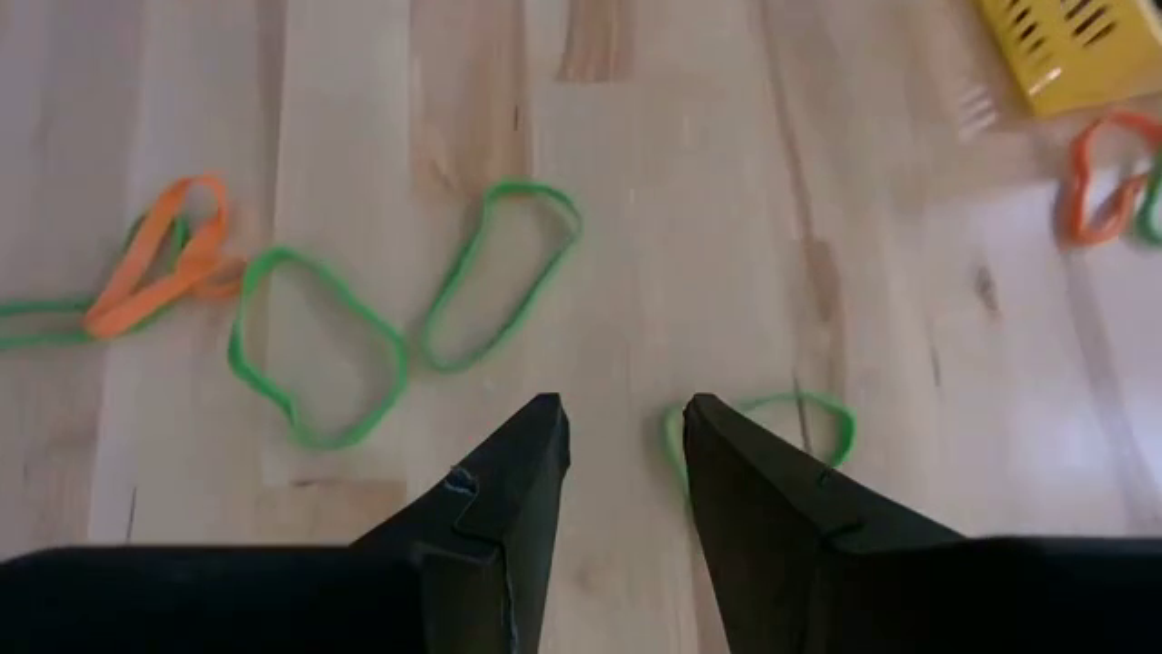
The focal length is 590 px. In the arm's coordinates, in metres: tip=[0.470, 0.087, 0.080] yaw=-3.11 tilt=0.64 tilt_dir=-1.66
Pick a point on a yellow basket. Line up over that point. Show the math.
Yellow basket: at (1079, 44)
Spot straight below the gripper: (588, 451)
Offset right in the picture ≈ 0.181 m
Offset up in the picture ≈ 0.145 m
Picture right, in the arm's axes = (cos(yaw), sin(yaw)) = (cos(-3.11), sin(-3.11)) = (-1.000, -0.032)
Picture up, in the arm's axes = (-sin(yaw), cos(yaw)) = (0.032, -1.000)
Move = offset right × picture right + offset up × picture up = 0.181 × (-1.000, -0.032) + 0.145 × (0.032, -1.000) = (-0.176, -0.151) m
Target = tip + move = (0.470, 0.087) + (-0.176, -0.151) = (0.294, -0.064) m
Length of the move = √((-0.176)² + (-0.151)²) = 0.232 m
Lined up already (within 0.02 m)? 0.232 ≥ 0.02, so no
